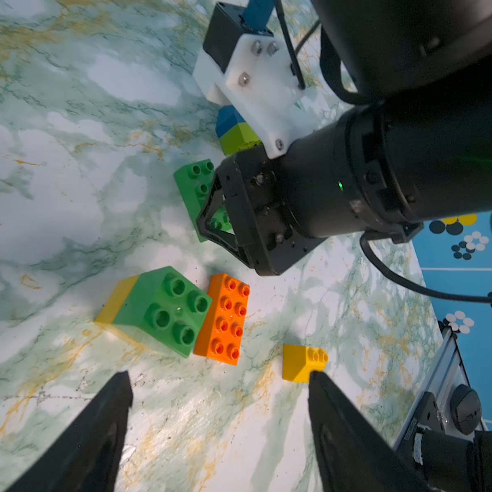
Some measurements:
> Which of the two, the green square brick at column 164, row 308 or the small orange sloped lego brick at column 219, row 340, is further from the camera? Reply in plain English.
Of the green square brick at column 164, row 308 and the small orange sloped lego brick at column 219, row 340, the more remote from the camera is the small orange sloped lego brick.
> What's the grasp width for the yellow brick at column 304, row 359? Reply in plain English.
The breadth of the yellow brick at column 304, row 359 is about 41 millimeters.
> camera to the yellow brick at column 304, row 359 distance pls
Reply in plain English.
The yellow brick at column 304, row 359 appears at a camera distance of 261 millimeters.
